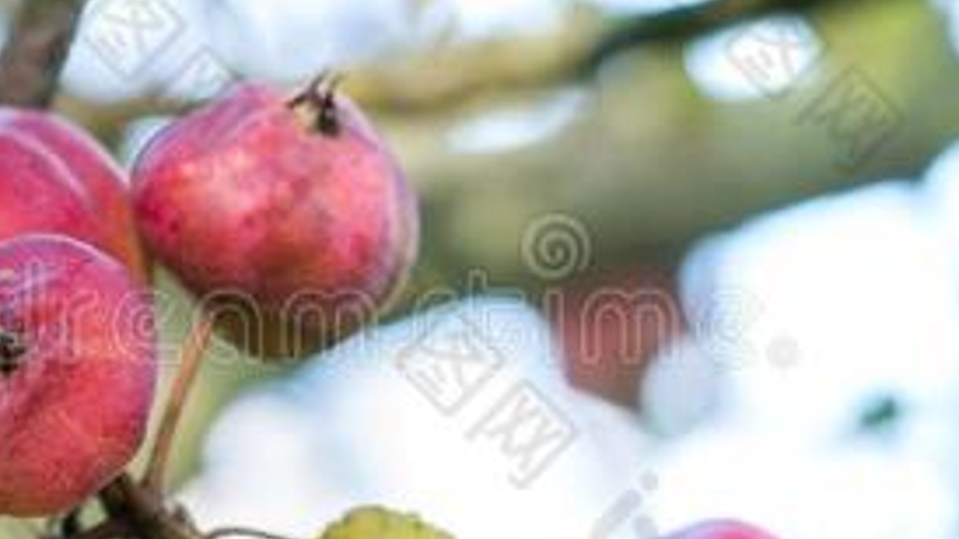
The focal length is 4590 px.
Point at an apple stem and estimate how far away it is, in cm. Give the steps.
Position in the image: (176, 400)
Opposite edges: (152, 488), (204, 313)
Span in pixels = sqrt((204 - 152)^2 + (488 - 313)^2) = 183 px
Physical span: about 2.5 cm
Depth = focal length * physical span / span in pixels = 4590 * 2.5 / 183 = 62.7 cm
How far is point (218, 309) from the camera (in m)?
0.636
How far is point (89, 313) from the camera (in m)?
0.574
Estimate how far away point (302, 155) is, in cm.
62.7
